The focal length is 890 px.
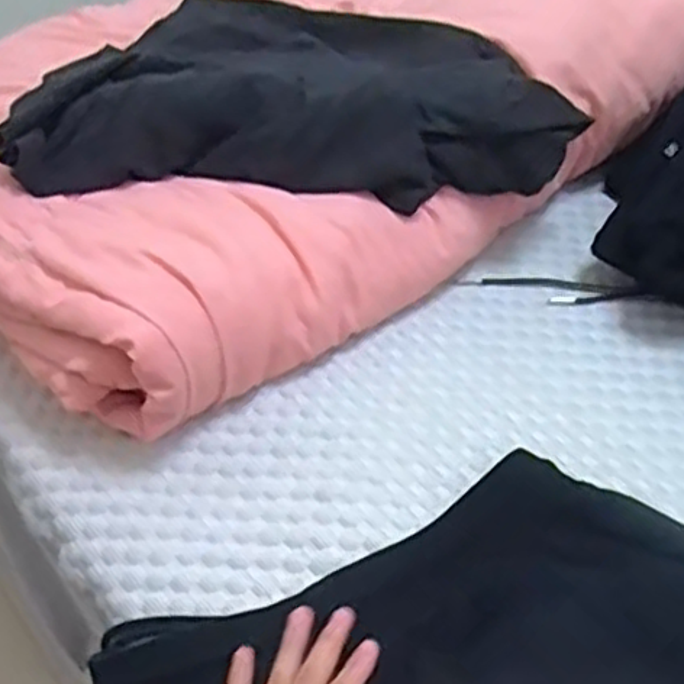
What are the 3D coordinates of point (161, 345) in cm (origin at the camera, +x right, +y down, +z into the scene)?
(-11.7, 0.3, 58.5)

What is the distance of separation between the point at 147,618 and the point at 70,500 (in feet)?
0.375

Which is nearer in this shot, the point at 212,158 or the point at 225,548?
the point at 225,548

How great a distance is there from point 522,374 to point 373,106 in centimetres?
23.1

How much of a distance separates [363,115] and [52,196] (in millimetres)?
248

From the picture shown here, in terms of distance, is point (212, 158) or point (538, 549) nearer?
point (538, 549)

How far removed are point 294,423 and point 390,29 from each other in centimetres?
38.4

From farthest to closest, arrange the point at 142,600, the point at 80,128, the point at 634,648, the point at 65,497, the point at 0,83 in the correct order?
the point at 0,83 > the point at 80,128 > the point at 65,497 > the point at 142,600 > the point at 634,648

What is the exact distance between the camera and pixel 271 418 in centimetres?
65.9

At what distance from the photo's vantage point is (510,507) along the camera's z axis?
0.569 metres

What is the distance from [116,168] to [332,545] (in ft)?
1.110

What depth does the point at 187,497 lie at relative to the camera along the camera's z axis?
0.622 meters

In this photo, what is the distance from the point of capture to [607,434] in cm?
64.4

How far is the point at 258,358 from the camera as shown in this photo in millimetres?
659

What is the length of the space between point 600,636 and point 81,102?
543 mm

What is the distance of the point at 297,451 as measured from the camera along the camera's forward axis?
637mm

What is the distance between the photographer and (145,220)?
0.676 meters

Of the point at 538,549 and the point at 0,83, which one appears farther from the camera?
the point at 0,83

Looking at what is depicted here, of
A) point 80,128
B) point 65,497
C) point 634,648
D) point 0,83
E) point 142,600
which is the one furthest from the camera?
point 0,83

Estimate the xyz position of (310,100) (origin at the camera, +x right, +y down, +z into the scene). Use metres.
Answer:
(-0.023, -0.182, 0.687)

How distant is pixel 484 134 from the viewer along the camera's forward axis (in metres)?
0.703

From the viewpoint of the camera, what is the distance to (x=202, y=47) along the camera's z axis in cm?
81.5

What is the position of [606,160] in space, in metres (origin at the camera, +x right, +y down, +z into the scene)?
(0.248, -0.170, 0.837)
